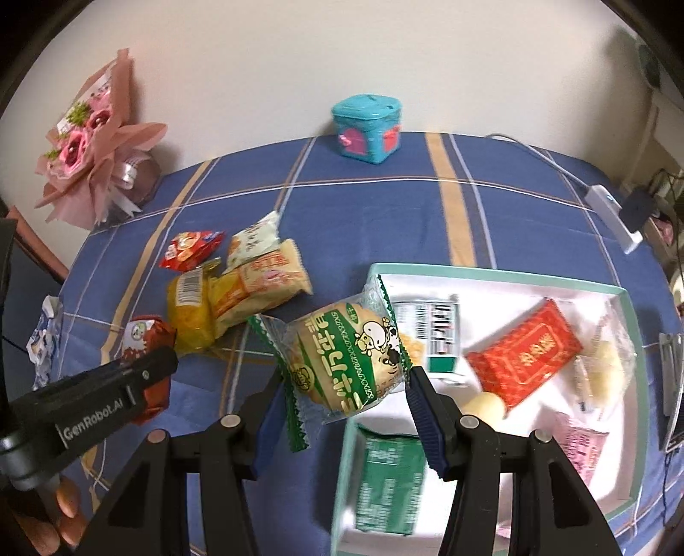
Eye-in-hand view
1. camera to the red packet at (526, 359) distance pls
Approximately 171 millimeters.
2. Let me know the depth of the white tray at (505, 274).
Estimated at 198 millimeters.
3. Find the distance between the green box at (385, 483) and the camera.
Close to 137 millimeters.
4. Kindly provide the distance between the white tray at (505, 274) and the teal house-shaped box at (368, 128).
Roughly 239 millimeters in a straight line.
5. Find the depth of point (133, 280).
The depth is 301 millimeters.
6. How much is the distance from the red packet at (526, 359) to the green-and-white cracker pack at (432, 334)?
About 86 millimeters apart.
